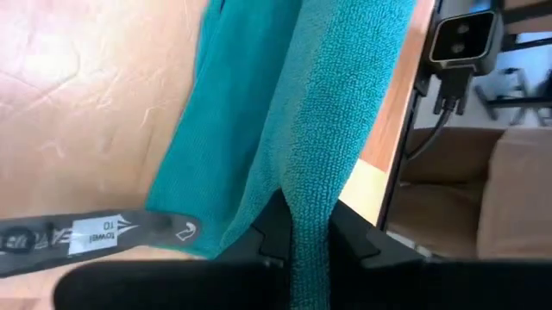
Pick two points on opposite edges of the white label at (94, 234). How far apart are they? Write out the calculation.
Physical size ~ 1.3 cm
Edge pixels: (92, 219), (96, 249)
Size in the image = sqrt((96 - 92)**2 + (249 - 219)**2) = 30 px
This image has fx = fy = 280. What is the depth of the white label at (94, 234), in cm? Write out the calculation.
Depth = focal length * physical size / size in the image = 280 * 1.3 / 30 = 12.1 cm
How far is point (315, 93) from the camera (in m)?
0.094
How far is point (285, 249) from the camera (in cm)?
6.3
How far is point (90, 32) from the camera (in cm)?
11.0
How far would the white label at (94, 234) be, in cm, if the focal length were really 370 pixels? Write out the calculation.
Depth = focal length * physical size / size in the image = 370 * 1.3 / 30 = 16.0 cm
